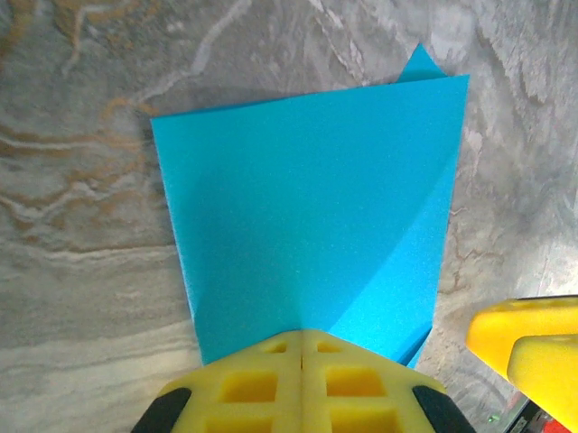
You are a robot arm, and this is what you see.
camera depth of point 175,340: 70 mm.
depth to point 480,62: 118 mm.
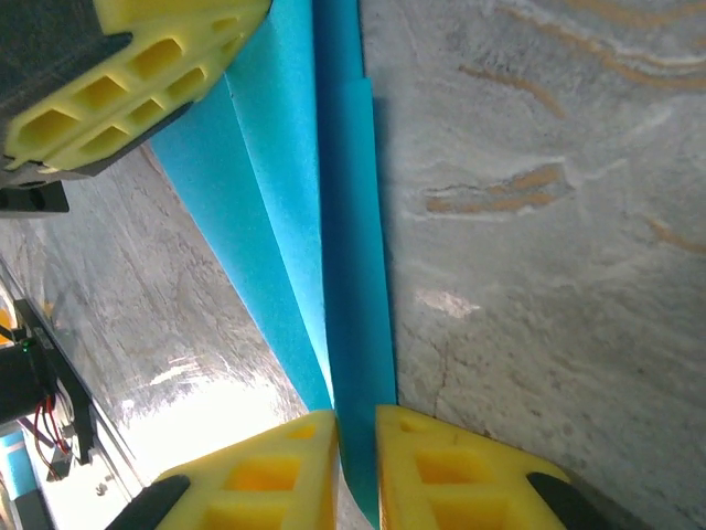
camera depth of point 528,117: 62 mm.
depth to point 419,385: 86 mm.
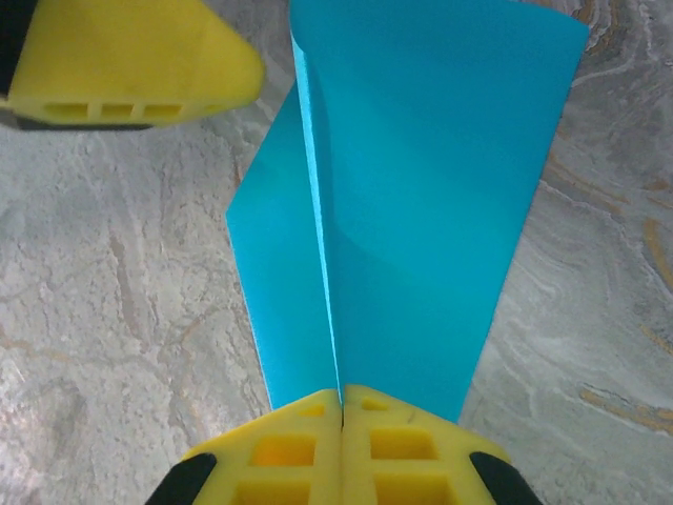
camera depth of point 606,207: 115 mm.
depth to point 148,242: 159 mm.
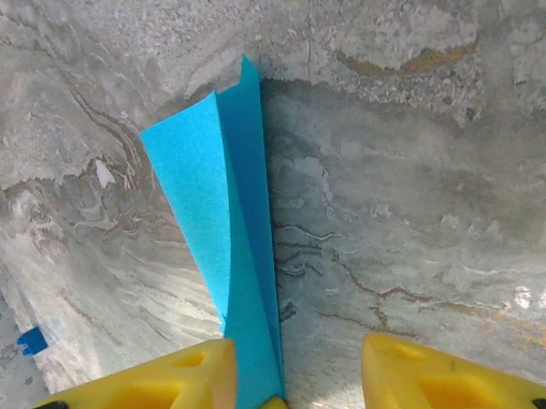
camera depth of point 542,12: 85 mm.
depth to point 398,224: 129 mm.
